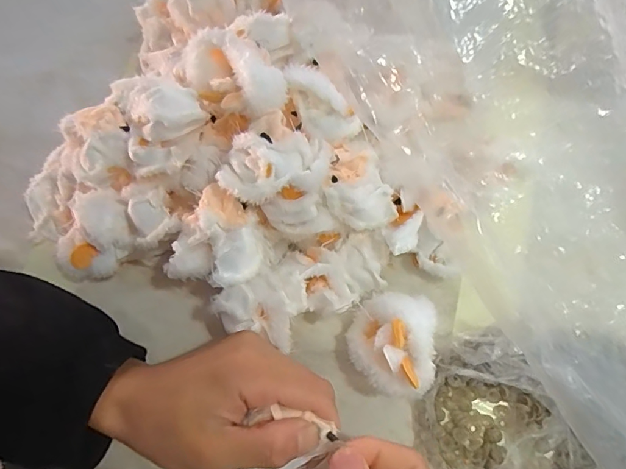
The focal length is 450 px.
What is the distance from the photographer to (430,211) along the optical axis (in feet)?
1.01

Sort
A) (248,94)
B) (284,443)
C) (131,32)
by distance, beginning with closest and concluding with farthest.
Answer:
1. (284,443)
2. (248,94)
3. (131,32)

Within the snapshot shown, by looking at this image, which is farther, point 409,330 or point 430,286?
point 430,286

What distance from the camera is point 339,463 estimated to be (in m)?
0.22

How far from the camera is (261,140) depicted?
0.26 meters

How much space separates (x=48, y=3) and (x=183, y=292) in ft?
1.03

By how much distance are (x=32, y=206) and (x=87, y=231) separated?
0.248 ft

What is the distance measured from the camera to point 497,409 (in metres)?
0.30

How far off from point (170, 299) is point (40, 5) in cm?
31.5

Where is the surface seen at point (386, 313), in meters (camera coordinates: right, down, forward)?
(0.047, 0.050, 0.288)

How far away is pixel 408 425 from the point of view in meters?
0.30

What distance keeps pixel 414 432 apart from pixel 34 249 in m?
0.30

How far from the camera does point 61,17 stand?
1.349 feet

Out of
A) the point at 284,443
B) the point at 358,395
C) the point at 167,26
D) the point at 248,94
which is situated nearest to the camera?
the point at 284,443

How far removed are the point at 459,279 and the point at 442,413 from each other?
9.1cm

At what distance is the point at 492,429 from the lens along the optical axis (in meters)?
0.29

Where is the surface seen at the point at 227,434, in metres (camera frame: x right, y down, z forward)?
(-0.044, 0.102, 0.230)

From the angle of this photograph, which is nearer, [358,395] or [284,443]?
[284,443]

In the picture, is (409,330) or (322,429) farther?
(409,330)

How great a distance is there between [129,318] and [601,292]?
0.32 meters

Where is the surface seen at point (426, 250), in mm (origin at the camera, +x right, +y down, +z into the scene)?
(79, 11, 316)

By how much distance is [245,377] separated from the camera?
0.23 m

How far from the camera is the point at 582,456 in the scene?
28.6 cm
